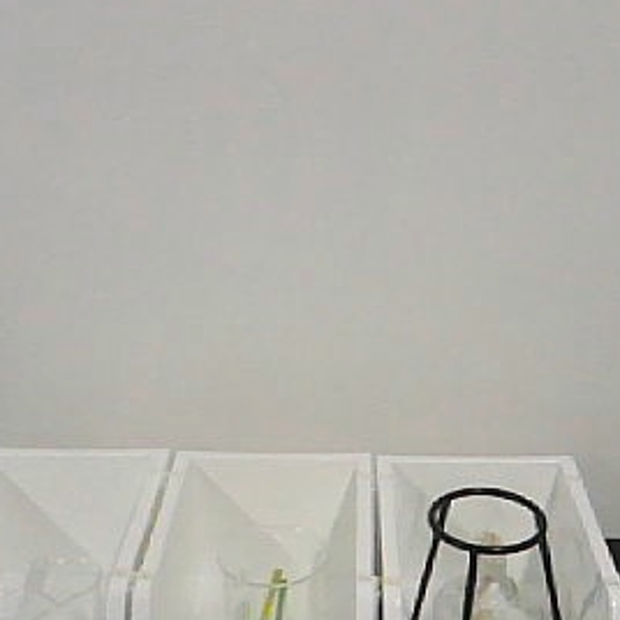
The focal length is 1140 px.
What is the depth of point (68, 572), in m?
0.920
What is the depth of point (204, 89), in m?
0.839
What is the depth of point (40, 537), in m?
0.916
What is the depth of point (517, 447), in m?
0.948
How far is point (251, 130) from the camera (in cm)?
85.2
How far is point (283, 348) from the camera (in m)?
0.922
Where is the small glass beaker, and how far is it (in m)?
(24, 614), 0.875 m
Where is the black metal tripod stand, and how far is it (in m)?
(505, 491), 0.882 m
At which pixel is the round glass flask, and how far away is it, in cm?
(505, 588), 80.8 cm
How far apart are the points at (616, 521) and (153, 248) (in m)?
0.451
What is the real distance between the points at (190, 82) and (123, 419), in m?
0.282
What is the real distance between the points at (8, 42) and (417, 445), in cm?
44.3
